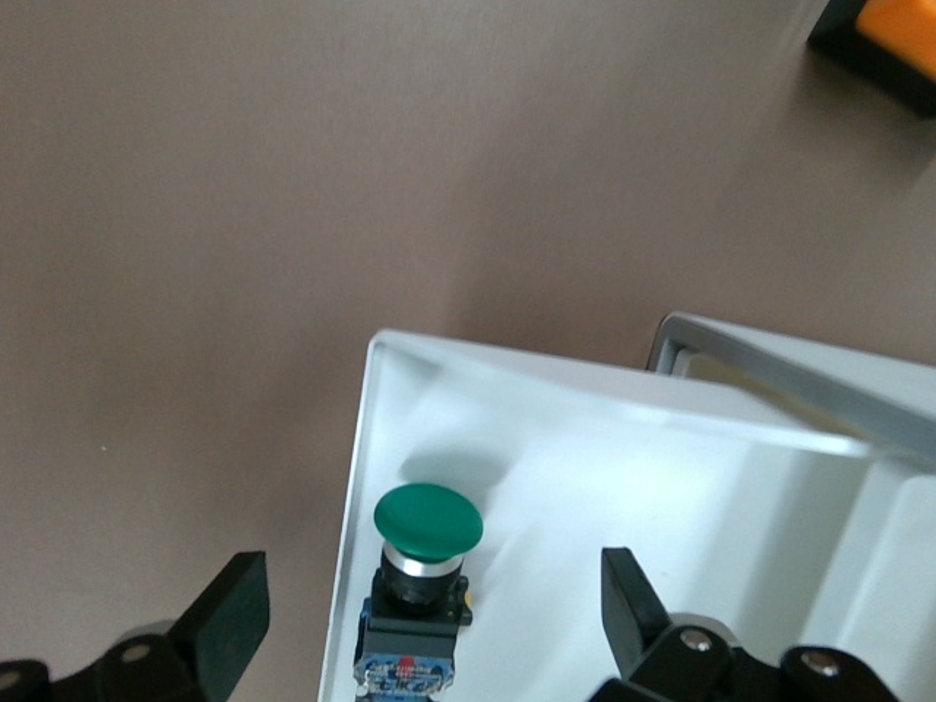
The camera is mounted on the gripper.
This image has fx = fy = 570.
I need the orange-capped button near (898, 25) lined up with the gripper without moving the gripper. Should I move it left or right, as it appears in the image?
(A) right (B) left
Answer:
B
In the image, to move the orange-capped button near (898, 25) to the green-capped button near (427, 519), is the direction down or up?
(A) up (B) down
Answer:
B
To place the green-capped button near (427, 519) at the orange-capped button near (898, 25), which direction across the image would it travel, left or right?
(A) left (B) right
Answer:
B
